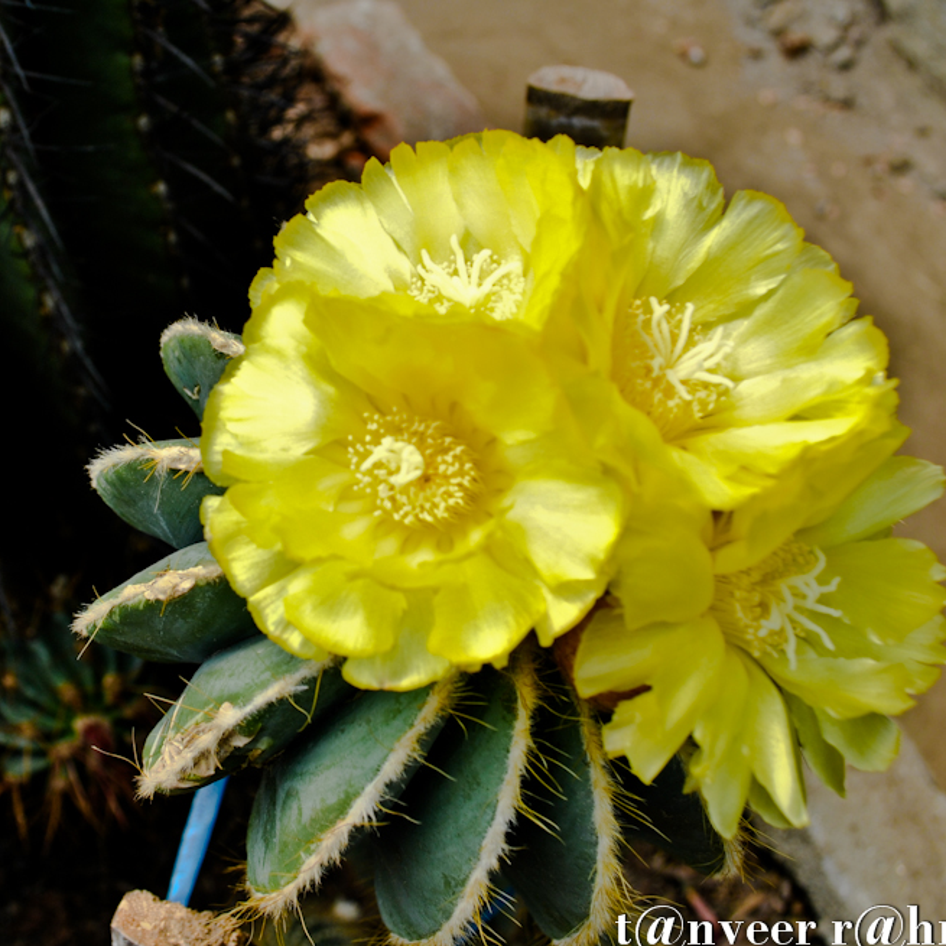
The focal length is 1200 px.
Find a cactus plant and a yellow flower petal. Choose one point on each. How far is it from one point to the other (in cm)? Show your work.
Cactus plant: pixel (496, 501), depth ≈ 14.6 cm
Yellow flower petal: pixel (725, 748), depth ≈ 14.2 cm
Gap in the image plane ≈ 4.0 cm
Depth gap = 14.6 - 14.2 = 0.4 cm
Total distance = √(gap in the image plane² + depth gap²) = √(4.0² + 0.4²) = 4.0 cm
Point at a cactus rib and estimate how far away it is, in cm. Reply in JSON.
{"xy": [475, 797], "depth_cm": 15.7}
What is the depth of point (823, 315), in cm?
15.3
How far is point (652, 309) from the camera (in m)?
0.154
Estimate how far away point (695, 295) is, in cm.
15.9
